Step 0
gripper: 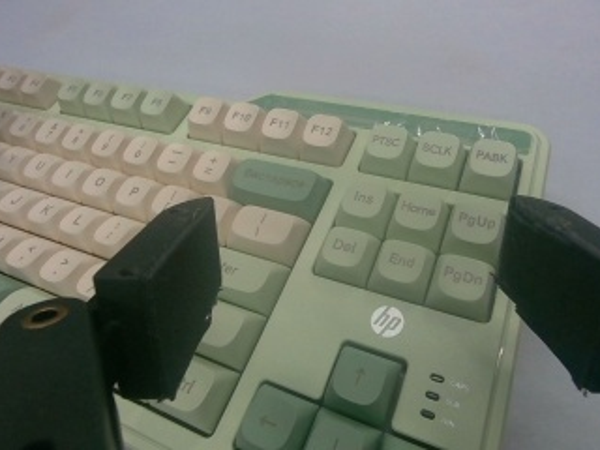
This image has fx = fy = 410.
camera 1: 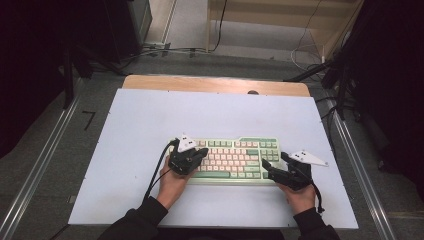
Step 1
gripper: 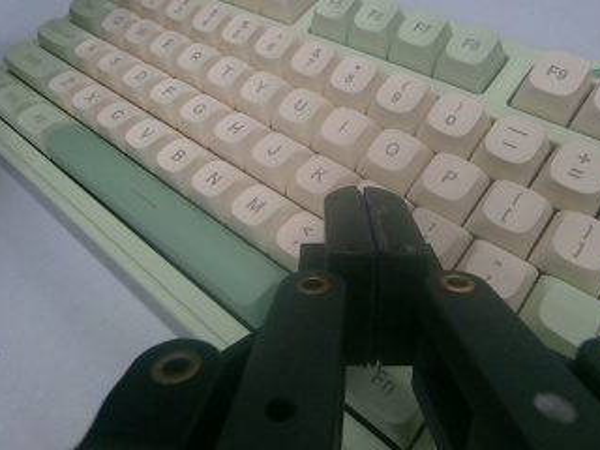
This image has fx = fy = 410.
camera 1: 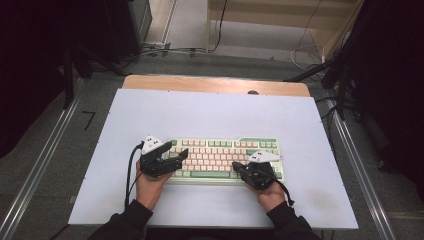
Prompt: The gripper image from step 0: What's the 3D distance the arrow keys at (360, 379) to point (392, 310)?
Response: about 1.0 inches

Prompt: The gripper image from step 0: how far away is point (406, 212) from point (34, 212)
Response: about 5.9 inches

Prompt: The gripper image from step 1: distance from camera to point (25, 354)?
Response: about 5.8 inches

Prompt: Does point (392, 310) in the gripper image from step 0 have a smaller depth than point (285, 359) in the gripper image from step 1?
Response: nope

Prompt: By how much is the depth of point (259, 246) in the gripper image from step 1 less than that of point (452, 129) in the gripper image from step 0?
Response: 1.4 inches

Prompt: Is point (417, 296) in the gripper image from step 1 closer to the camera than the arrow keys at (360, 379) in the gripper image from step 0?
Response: yep

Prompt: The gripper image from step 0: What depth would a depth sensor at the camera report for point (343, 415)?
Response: about 4.3 inches

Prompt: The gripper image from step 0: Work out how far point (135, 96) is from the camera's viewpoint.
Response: about 7.9 inches

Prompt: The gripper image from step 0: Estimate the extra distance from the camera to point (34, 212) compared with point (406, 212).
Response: about 1.7 inches

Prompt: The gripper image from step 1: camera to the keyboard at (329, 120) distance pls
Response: about 5.2 inches

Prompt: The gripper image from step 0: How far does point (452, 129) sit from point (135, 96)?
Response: about 5.8 inches

